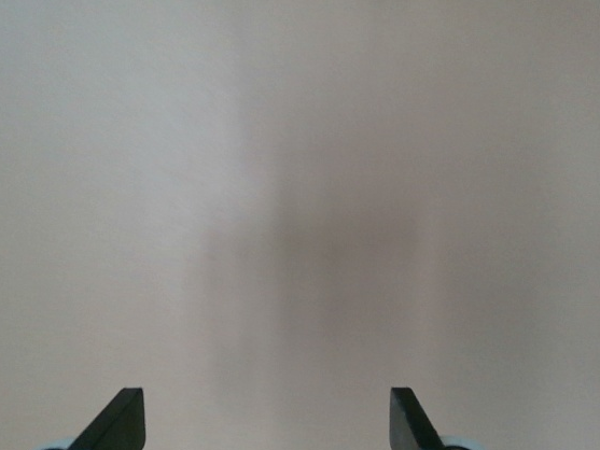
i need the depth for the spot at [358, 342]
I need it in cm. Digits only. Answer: 33.3
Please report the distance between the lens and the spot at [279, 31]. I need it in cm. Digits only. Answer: 30.2
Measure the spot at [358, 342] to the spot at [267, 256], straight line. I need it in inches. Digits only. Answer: 4.0
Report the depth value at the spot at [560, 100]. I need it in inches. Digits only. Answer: 13.1
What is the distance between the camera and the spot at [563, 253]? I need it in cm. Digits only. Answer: 34.6
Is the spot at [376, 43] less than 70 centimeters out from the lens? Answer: Yes
